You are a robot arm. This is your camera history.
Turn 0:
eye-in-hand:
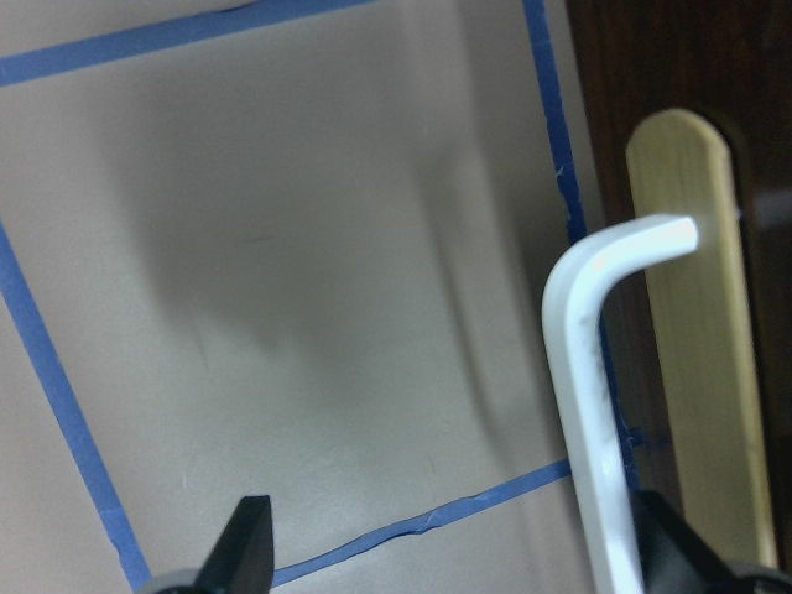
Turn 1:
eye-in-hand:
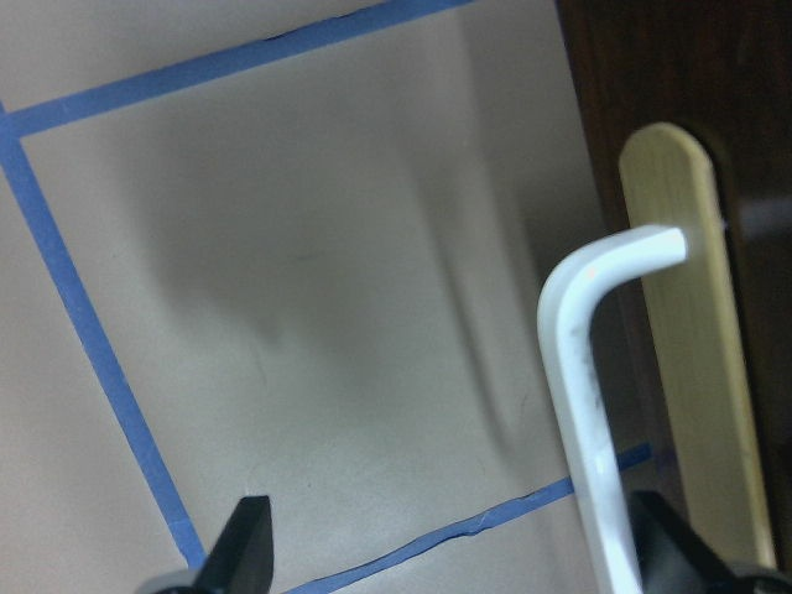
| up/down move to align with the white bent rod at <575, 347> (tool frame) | up by 45 mm |
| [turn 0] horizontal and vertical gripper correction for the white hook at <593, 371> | right by 44 mm, up by 35 mm |
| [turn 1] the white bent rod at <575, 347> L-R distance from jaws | right by 35 mm |
